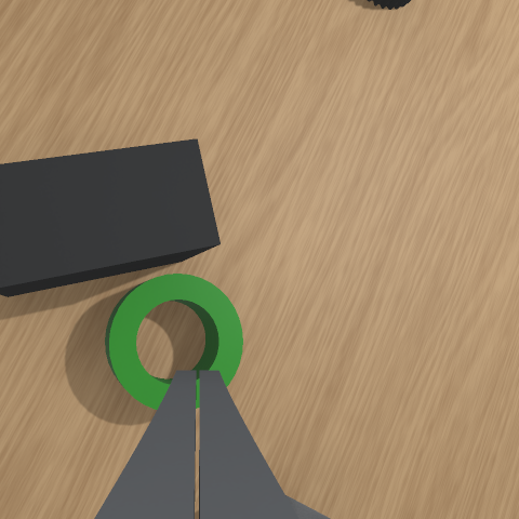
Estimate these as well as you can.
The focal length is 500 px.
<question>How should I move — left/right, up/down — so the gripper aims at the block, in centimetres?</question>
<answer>Left by 3.2 cm, then up by 3.1 cm</answer>
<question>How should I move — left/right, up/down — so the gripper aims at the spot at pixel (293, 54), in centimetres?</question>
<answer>Right by 4.6 cm, then up by 8.5 cm</answer>
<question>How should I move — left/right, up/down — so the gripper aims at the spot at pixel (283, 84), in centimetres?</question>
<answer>Right by 4.0 cm, then up by 7.1 cm</answer>
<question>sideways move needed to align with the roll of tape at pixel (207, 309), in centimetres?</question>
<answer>Right by 0.3 cm</answer>
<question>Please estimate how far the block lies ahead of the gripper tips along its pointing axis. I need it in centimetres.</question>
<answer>4.0 cm</answer>
